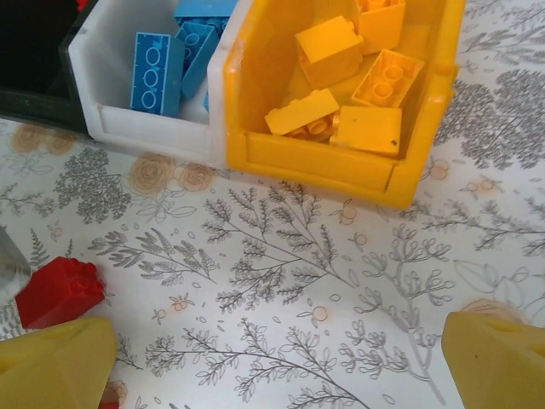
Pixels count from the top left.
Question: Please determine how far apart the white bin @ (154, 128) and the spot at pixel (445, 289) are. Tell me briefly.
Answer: Around 8.6 in, point to point.

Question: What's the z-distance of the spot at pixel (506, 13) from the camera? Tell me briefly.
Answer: Close to 10.2 in.

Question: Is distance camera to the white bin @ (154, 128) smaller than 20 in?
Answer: Yes

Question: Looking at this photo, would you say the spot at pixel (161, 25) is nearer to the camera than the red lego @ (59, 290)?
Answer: No

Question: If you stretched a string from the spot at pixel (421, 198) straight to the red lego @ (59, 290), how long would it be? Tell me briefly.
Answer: That's roughly 9.7 in.

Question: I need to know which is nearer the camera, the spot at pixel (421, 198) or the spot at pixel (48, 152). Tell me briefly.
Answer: That's the spot at pixel (421, 198).

